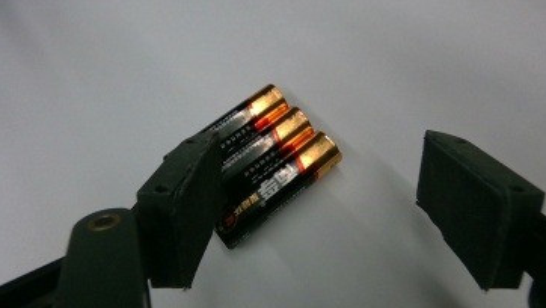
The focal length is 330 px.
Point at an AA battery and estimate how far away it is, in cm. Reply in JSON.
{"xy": [254, 162], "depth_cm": 11.5}
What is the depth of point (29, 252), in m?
0.114
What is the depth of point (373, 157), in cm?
12.3
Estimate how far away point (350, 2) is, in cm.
16.4
